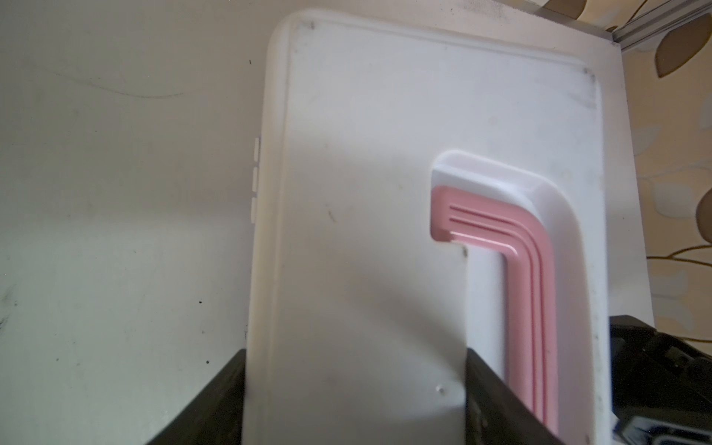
### Would you say point (358, 220) lies more than 2.3 inches from where the camera is? Reply YES or NO.
YES

### For my depth test, please say which of point (293, 160) and point (593, 165) is the farther object.
point (593, 165)

### What's the distance to point (269, 254) from the camera position in inches?
3.0 inches

### I need to know which is nearer the camera, point (506, 119) or point (239, 342).
point (506, 119)

### How far does the camera sit from point (514, 176) in inches?
3.8 inches

